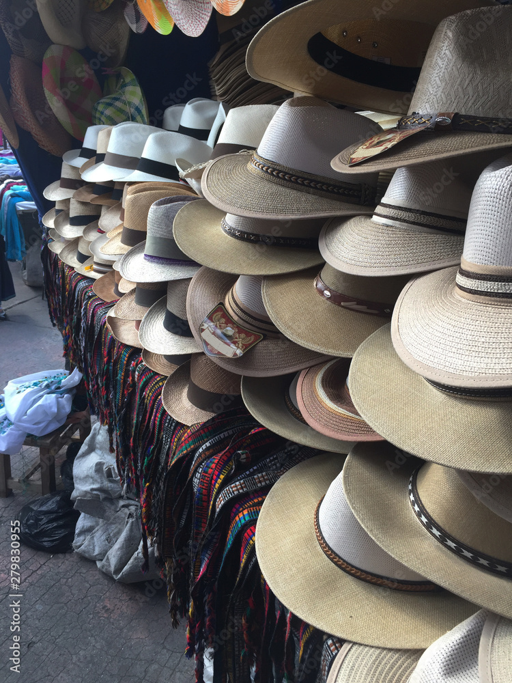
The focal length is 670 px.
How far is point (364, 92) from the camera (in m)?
1.229
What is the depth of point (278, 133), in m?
1.197
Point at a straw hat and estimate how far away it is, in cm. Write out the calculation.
Pixel: (344, 565)
Opposite edges: (268, 495), (430, 643)
Apparent span = sqrt((430 - 268)**2 + (643 - 495)**2) = 219 px
True span ~ 33.2 cm
Depth = focal length * true span / apparent span = 670 * 33.2 / 219 = 101.6 cm
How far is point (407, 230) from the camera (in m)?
1.013
